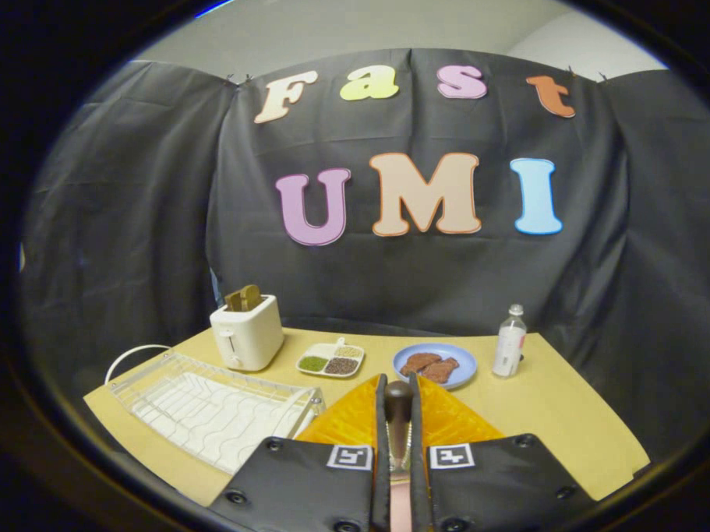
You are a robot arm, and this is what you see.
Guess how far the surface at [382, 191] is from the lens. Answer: about 83.6 centimeters
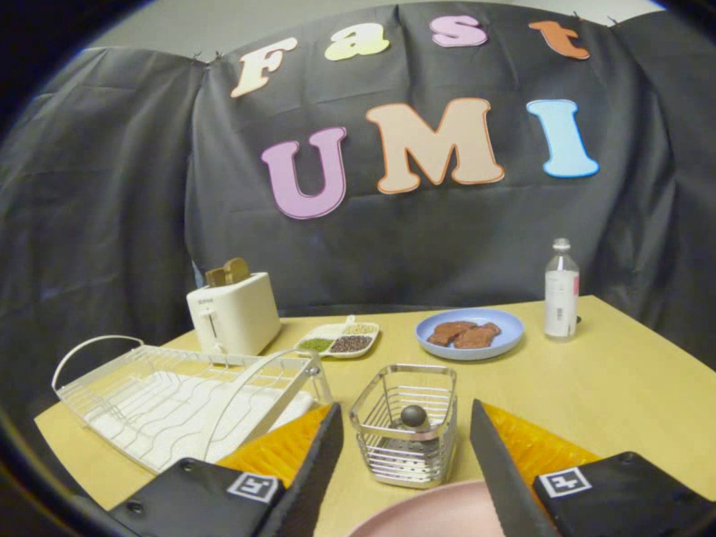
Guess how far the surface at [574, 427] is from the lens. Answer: about 22.7 centimeters
